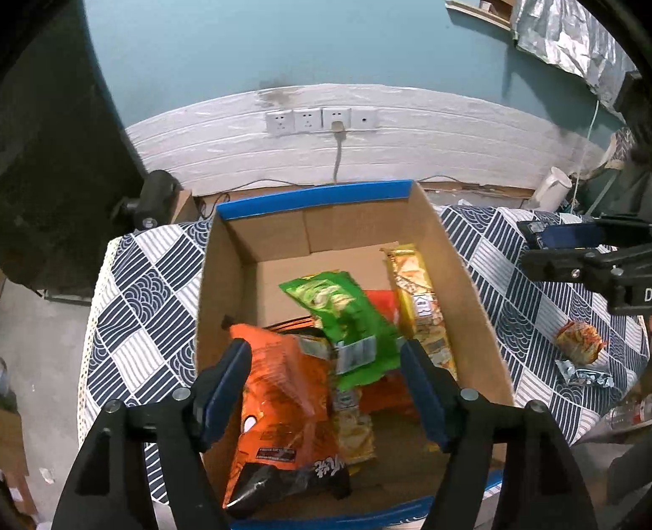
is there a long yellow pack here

Yes

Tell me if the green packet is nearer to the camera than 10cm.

No

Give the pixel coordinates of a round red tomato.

Not in the image

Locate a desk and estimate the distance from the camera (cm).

(x=149, y=293), 32.6cm

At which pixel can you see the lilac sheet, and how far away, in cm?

Not in the image

